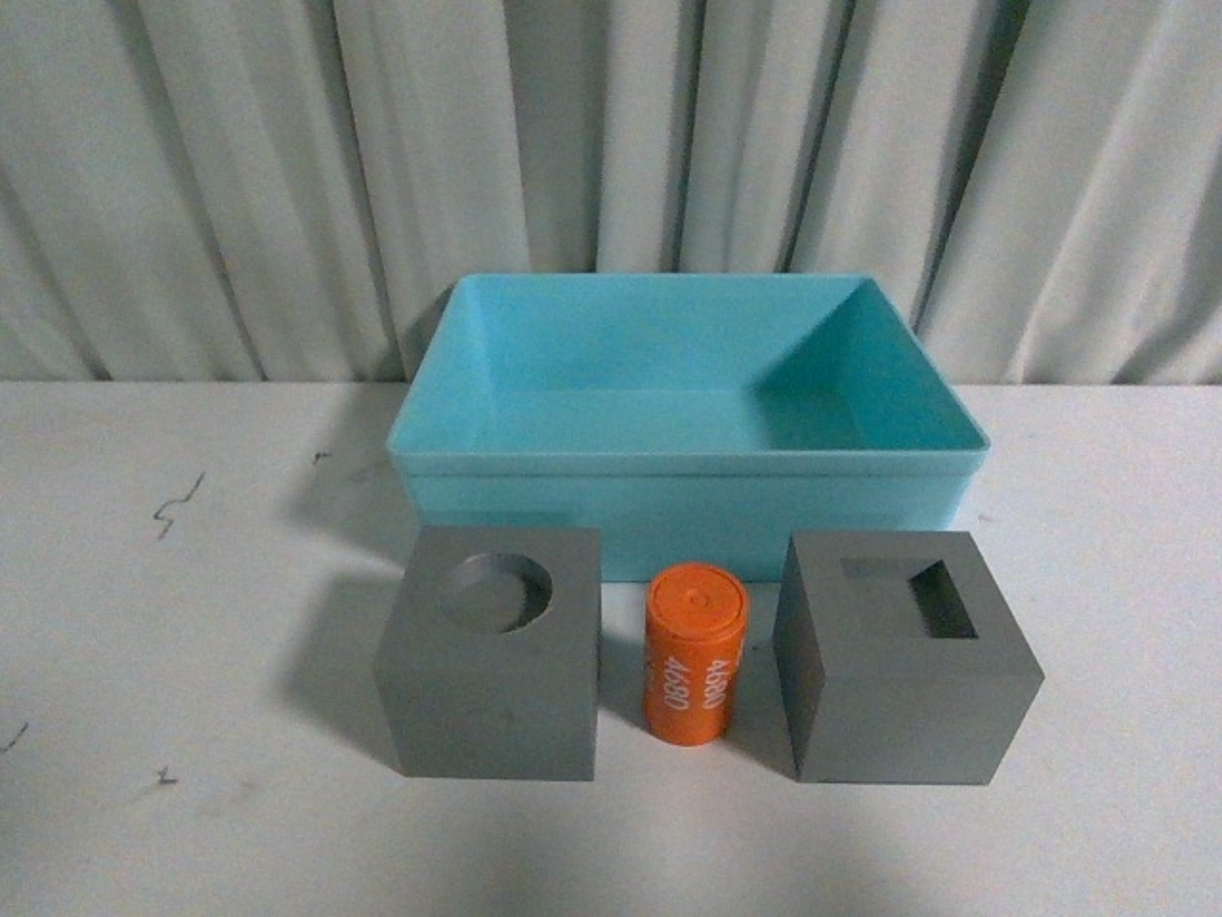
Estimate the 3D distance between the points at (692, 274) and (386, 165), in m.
0.232
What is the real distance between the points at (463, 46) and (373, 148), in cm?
9.0
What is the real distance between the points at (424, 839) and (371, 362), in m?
0.407
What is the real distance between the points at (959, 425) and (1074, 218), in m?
0.263
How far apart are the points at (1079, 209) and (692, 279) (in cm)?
28.8
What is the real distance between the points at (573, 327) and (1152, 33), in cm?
42.4
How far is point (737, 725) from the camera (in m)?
0.367
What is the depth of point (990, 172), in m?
0.527
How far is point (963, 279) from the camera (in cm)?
59.2
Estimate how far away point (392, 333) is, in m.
0.620
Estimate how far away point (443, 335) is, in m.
0.570
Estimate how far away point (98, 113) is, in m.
0.502
